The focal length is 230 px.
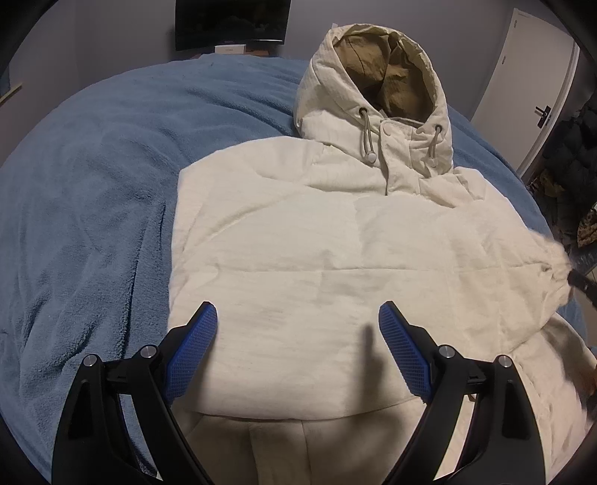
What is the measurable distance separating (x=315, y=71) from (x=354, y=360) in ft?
1.178

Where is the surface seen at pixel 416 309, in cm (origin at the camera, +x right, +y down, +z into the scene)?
(8.1, 4.4, 13.9)

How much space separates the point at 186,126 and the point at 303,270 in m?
0.309

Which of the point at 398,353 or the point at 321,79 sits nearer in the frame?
the point at 398,353

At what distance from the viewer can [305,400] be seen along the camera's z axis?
0.345 ft

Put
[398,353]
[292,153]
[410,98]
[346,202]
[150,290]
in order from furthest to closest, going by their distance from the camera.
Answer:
[410,98]
[292,153]
[346,202]
[150,290]
[398,353]

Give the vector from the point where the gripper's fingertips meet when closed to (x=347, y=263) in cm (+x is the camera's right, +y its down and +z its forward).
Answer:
(3.4, -2.2, 2.6)

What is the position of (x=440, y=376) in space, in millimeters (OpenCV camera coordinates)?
(50, 46, 60)

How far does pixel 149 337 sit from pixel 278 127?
0.339 meters

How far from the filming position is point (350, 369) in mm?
117

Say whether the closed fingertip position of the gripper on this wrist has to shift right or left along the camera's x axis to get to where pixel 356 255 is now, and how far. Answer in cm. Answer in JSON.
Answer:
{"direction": "right", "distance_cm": 4.1}

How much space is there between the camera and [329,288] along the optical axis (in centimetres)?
14.5

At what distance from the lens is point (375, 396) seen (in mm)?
109

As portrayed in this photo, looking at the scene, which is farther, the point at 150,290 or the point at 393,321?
the point at 150,290

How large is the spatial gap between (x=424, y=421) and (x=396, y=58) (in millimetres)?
500

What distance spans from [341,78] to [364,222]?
9.07 inches

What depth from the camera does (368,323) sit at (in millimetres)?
132

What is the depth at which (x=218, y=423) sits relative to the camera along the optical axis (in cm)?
10.0

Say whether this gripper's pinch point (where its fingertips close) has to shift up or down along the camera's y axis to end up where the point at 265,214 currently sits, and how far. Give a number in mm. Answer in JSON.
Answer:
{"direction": "up", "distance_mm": 60}

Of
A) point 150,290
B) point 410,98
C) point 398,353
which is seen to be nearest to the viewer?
point 398,353

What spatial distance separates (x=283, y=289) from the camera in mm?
143

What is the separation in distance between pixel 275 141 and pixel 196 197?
0.433ft

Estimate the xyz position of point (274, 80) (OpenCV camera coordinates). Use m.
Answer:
(-0.059, -0.396, 0.448)

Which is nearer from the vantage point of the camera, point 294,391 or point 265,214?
point 294,391

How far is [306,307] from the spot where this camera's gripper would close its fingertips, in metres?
0.009

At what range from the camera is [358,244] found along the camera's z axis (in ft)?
0.552

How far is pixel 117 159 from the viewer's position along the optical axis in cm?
23.2
